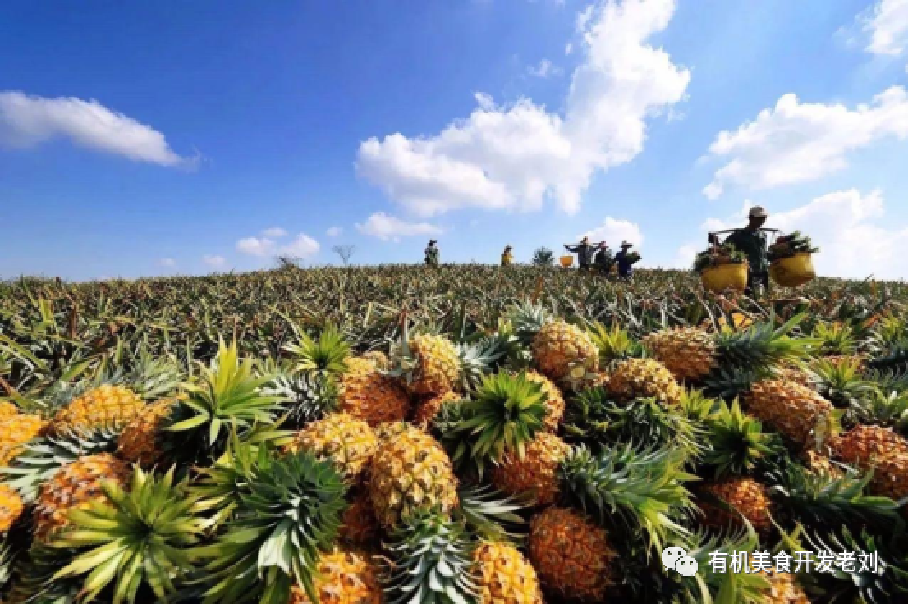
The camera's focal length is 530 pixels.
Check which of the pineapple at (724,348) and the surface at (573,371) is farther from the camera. pineapple at (724,348)
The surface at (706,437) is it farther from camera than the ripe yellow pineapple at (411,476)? Yes
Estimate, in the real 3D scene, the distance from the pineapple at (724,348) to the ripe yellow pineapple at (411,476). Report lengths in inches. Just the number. 31.1
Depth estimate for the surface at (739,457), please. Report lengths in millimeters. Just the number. 984
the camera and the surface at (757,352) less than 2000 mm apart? Yes
